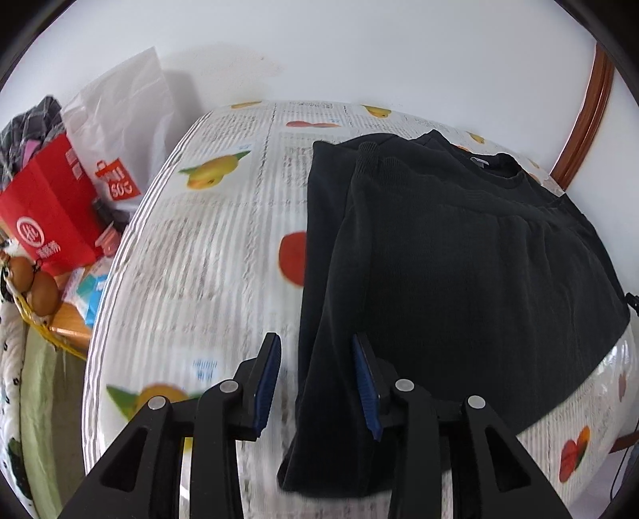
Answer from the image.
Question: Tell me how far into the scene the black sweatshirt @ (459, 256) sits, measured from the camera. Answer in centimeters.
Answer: Roughly 16.4 cm from the viewpoint.

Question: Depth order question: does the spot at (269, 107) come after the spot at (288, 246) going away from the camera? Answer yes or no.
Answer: Yes

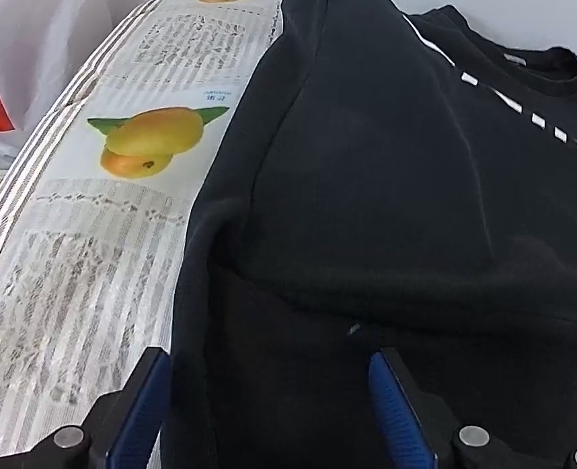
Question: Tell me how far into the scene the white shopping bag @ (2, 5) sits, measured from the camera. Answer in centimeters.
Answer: Roughly 26.0 cm from the viewpoint.

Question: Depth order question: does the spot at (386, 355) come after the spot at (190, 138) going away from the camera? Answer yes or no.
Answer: No

